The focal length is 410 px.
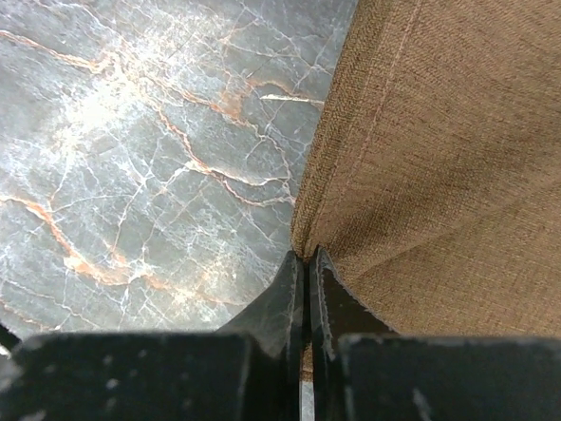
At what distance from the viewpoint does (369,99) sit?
15.4cm

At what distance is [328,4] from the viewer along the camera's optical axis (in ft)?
0.502

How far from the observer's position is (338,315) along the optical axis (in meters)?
0.086

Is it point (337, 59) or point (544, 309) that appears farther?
point (544, 309)

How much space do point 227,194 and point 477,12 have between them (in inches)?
4.69

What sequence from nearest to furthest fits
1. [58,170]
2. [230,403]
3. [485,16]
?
[230,403] → [485,16] → [58,170]

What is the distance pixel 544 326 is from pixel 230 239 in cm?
15.1

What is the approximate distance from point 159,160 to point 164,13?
0.054 metres

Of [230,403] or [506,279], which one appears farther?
[506,279]

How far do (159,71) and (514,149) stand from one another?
0.142m

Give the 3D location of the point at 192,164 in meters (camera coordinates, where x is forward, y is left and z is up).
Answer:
(0.168, 0.035, 0.018)

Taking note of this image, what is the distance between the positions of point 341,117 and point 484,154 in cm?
6.1

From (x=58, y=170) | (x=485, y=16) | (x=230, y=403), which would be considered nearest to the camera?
(x=230, y=403)

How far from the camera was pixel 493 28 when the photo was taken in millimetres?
149

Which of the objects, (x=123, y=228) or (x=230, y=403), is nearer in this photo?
(x=230, y=403)

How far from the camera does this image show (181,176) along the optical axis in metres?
0.169

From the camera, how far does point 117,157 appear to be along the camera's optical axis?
6.57 inches

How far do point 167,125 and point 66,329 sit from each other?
0.328 ft

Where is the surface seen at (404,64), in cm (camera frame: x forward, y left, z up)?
(15.1, -4.7, 5.5)

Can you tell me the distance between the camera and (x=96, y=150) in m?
0.166

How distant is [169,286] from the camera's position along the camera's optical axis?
18.1cm

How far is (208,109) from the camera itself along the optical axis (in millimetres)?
163

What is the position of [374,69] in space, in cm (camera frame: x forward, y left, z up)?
(15.2, -3.6, 5.3)
